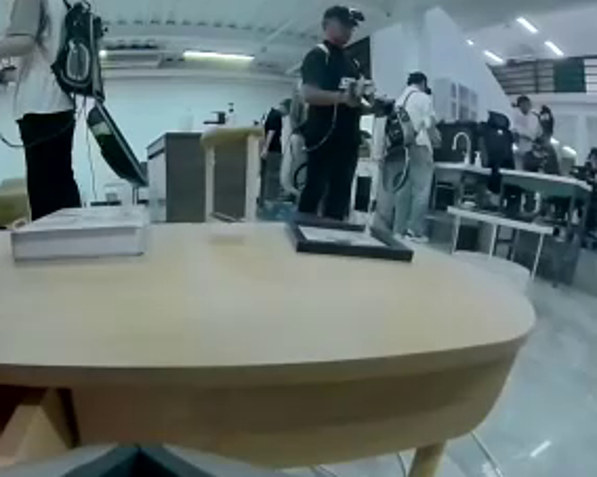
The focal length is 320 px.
Operator: Is the point at 213,76 more than 780 centimetres from where the picture was taken? Reply YES or NO.
Robot: NO
Operator: Tell me how far into the scene the point at 400,377 sits, measured from the camera. Answer in cm.
Robot: 23.9
Operator: Which one's nearer, the table at 152,314 or the point at 26,272?
Robot: table at 152,314
Operator: Guess how far the point at 362,318 is from the lens. Answer in cm.
Robot: 24.8
Operator: Which has the lower depth value, the point at 76,234 or the point at 169,398?
Robot: point at 169,398
Operator: Range to the point at 108,55? Answer in cm.
Robot: 421.2
Operator: I want to know how far the point at 213,76 is from the table at 152,314. Answer in cm.
Robot: 584.9
Operator: The point at 76,234 from the point at 108,55, distance? Answer in cm.
Robot: 552.5
